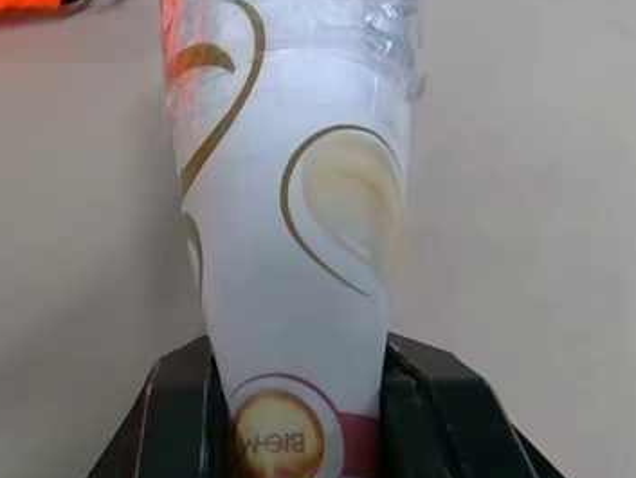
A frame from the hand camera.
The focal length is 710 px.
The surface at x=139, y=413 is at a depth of 7.0 centimetres.
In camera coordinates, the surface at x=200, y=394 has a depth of 7.3 centimetres.
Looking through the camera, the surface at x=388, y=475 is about 7.2 centimetres away.
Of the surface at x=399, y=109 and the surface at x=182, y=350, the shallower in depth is the surface at x=182, y=350.
